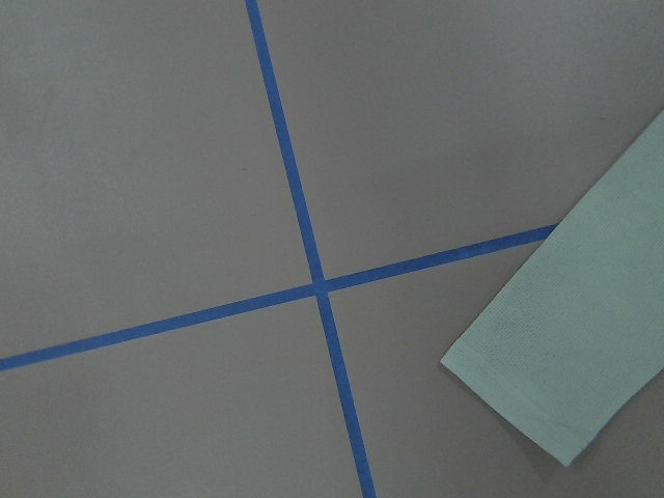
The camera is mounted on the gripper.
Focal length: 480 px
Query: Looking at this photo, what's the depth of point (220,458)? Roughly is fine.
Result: 0.38 meters.
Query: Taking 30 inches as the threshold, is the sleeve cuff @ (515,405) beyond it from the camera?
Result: No.
